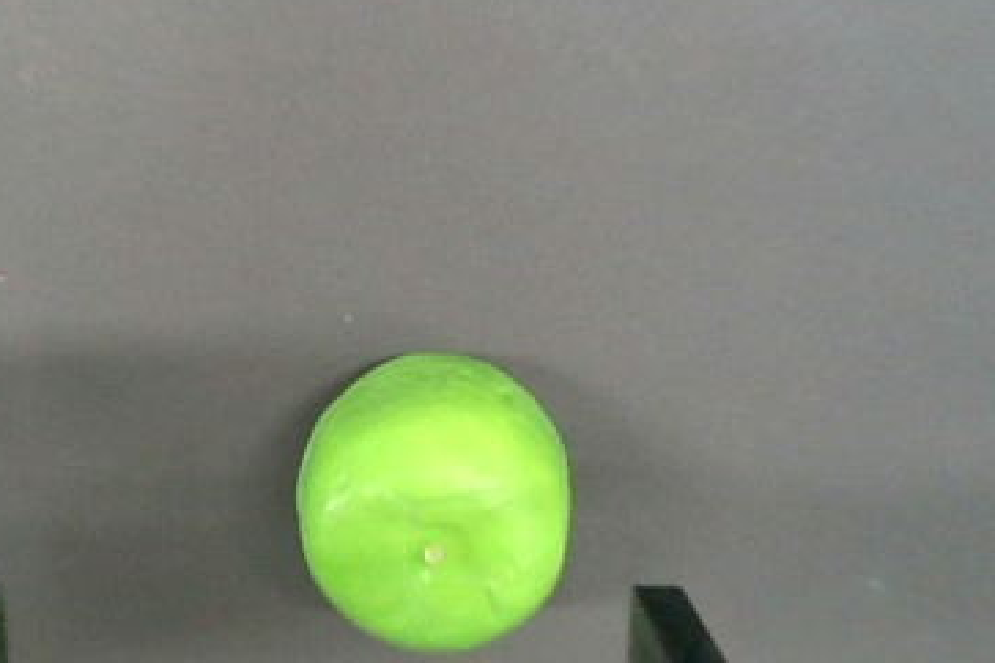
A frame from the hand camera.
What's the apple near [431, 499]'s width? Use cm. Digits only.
7.2

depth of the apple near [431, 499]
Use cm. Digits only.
26.3

